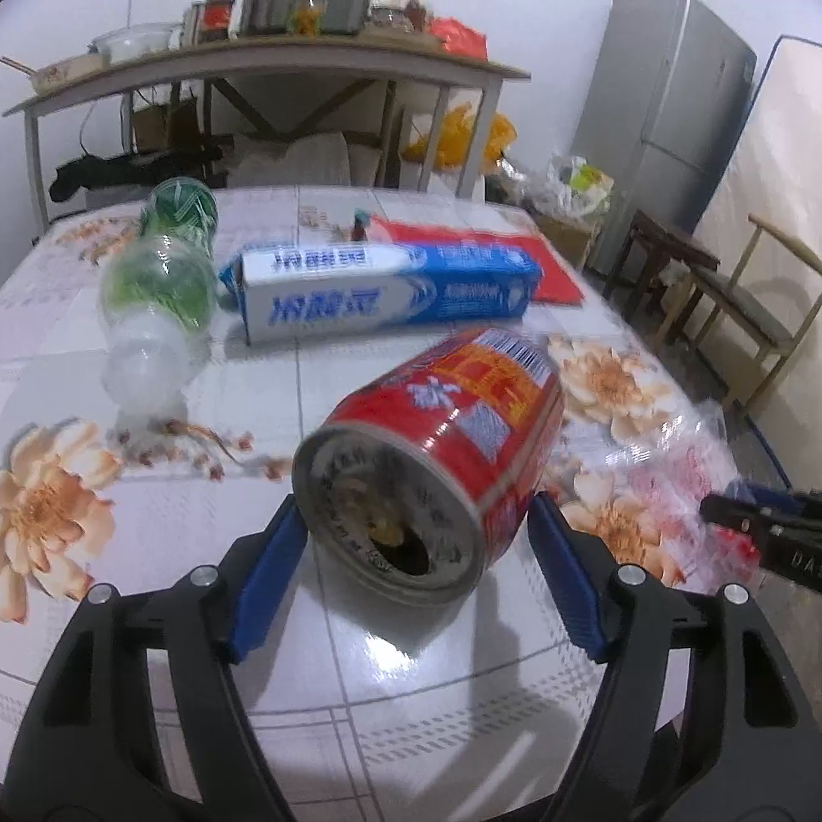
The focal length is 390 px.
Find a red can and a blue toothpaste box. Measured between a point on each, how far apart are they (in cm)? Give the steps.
Red can: pixel (437, 462), depth: about 8.6 cm
Blue toothpaste box: pixel (386, 294), depth: about 22.1 cm
Difference across the image: about 8.0 cm
Depth difference = 22.1 - 8.6 = 13.5 cm
Distance = sqrt(difference across the image^2 + depth difference^2) = sqrt(8.0^2 + 13.5^2) = 15.7 cm
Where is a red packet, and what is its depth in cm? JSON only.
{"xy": [563, 282], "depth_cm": 33.8}
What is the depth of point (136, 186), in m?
0.667
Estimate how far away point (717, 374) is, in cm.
129.5
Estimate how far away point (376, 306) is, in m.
0.225
